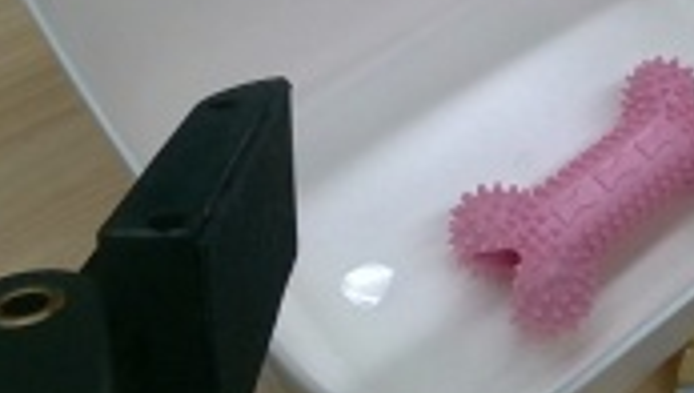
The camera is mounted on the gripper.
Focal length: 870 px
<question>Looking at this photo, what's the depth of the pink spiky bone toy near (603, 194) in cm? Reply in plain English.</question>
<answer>Estimated at 28.6 cm.</answer>
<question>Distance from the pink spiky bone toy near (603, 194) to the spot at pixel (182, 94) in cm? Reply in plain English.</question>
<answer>It's about 14.7 cm.</answer>
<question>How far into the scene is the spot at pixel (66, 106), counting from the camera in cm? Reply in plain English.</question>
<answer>36.3 cm.</answer>
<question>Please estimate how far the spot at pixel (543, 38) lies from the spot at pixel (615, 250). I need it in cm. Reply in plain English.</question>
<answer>Estimated: 10.2 cm.</answer>
